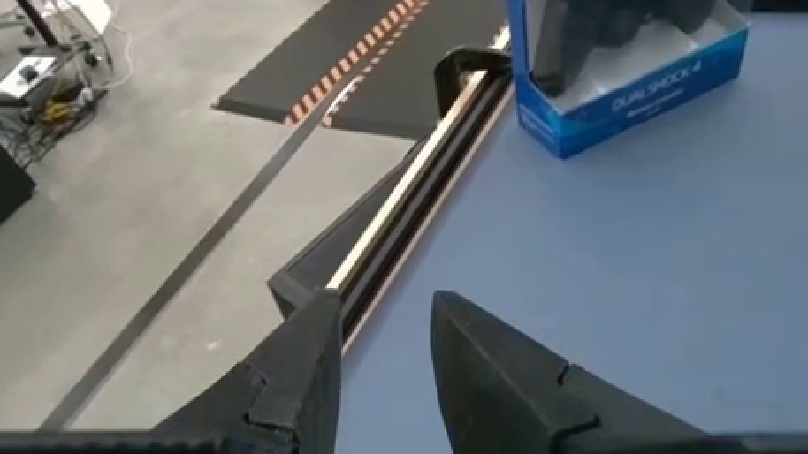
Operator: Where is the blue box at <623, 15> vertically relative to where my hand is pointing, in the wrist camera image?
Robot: up by 2.0 in
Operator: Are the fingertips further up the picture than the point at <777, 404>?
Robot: yes
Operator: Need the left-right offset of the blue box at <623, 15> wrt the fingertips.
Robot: right by 8.5 in
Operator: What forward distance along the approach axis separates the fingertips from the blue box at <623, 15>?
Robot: around 15.2 in
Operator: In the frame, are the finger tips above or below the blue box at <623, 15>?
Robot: below
